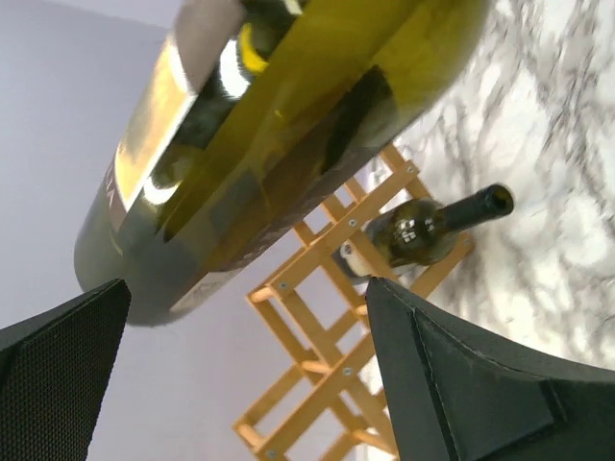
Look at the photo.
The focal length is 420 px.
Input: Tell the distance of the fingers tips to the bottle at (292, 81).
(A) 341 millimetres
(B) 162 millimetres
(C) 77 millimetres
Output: (C) 77 millimetres
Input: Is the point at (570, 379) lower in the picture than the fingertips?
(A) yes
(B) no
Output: (A) yes
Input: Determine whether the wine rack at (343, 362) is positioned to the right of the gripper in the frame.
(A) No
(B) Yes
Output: (B) Yes
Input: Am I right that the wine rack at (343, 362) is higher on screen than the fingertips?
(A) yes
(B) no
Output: (B) no
